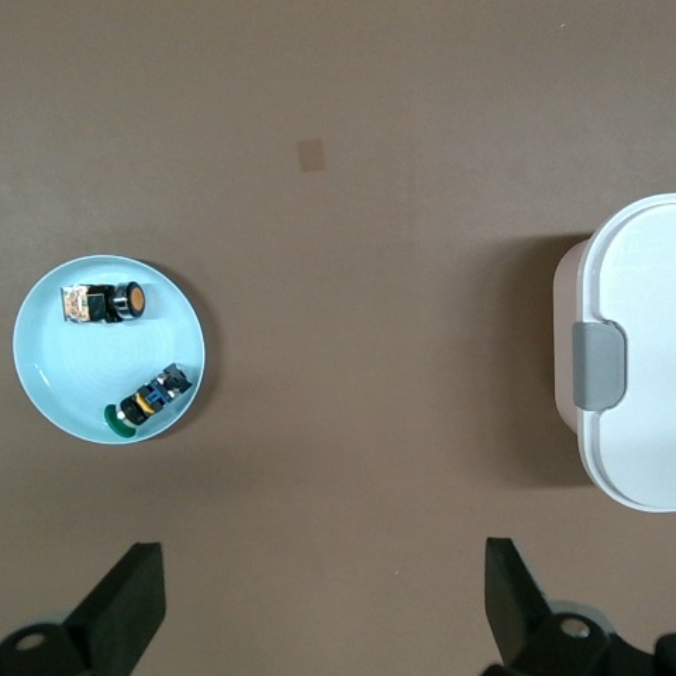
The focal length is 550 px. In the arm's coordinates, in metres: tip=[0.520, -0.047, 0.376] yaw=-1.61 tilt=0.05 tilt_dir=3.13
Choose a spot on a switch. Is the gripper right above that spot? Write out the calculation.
Switch: pixel (109, 302)
Where the gripper would land: (351, 352)
Offset right in the image ≈ -0.225 m
Offset up in the image ≈ 0.056 m
Image right, in the arm's axes = (cos(yaw), sin(yaw)) = (cos(-1.61), sin(-1.61)) = (-0.039, -0.999)
Image up, in the arm's axes = (-sin(yaw), cos(yaw)) = (0.999, -0.039)
Move = offset right · image right + offset up · image up = -0.225 · (-0.039, -0.999) + 0.056 · (0.999, -0.039) = (0.065, 0.223) m
Goal = tip + move = (0.520, -0.047) + (0.065, 0.223) = (0.585, 0.176) m
Length of the move = √(0.065² + 0.223²) = 0.232 m
Lined up (within 0.02 m)? 0.232 ≥ 0.02, so no
